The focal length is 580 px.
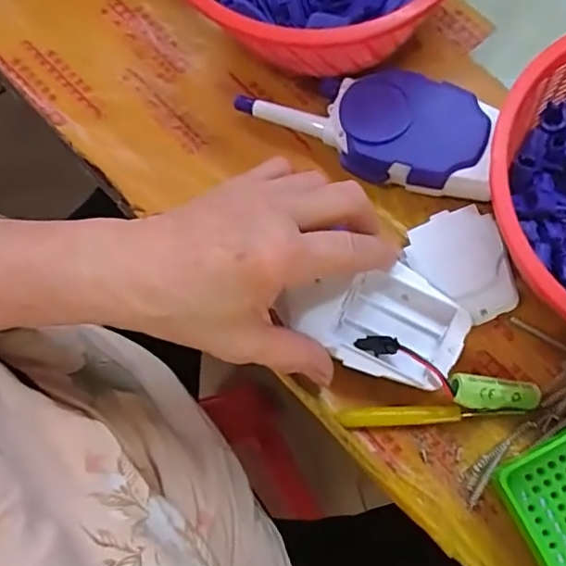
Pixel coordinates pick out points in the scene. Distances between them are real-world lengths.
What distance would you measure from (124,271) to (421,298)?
16.0 cm

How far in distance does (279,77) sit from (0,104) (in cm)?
91.3

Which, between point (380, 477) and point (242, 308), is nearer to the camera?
point (242, 308)

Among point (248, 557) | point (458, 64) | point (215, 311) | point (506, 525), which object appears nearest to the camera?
point (215, 311)

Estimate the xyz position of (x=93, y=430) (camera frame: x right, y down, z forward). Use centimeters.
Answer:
(-9.7, 7.7, 31.1)

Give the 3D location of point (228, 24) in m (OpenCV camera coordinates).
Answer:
(-0.027, -0.135, 0.313)

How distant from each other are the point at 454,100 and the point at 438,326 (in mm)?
132

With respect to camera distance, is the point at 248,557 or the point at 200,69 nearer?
the point at 248,557

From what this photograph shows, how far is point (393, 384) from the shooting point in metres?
0.318

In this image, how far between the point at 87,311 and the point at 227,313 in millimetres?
63

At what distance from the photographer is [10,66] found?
1.337ft

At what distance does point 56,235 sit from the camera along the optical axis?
28.8cm

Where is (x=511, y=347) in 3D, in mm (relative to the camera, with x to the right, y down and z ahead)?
(134, 38, 322)

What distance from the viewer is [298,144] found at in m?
0.369

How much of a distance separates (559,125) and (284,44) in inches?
6.23

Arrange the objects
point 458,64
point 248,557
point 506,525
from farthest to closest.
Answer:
point 458,64 → point 248,557 → point 506,525

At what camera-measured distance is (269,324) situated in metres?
0.289

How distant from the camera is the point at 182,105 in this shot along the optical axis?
1.272 feet

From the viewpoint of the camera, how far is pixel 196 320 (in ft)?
0.886

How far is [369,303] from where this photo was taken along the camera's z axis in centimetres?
32.6

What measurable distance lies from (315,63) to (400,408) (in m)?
0.205

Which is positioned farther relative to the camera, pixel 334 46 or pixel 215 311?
pixel 334 46

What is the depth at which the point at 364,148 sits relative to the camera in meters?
0.336
